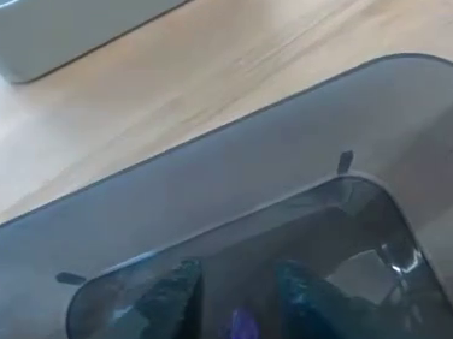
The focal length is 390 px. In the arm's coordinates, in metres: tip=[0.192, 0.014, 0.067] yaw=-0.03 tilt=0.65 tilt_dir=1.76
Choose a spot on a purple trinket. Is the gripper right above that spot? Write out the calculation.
Purple trinket: pixel (241, 333)
Spot straight below the gripper: (256, 296)
Gap right in the picture ≈ -0.007 m
Gap up in the picture ≈ -0.017 m
Picture right, in the arm's axes = (cos(yaw), sin(yaw)) = (cos(-0.03), sin(-0.03)) = (1.000, -0.030)
Picture up, in the arm's axes = (-sin(yaw), cos(yaw)) = (0.030, 1.000)
Move = gap right × picture right + gap up × picture up = -0.007 × (1.000, -0.030) + (-0.017) × (0.030, 1.000) = (-0.008, -0.017) m
New position = tip + move = (0.192, 0.014) + (-0.008, -0.017) = (0.184, -0.003) m
Distance to move = √((-0.008)² + (-0.017)²) = 0.019 m
Lined up (within 0.02 m)? 0.019 < 0.02, so yes
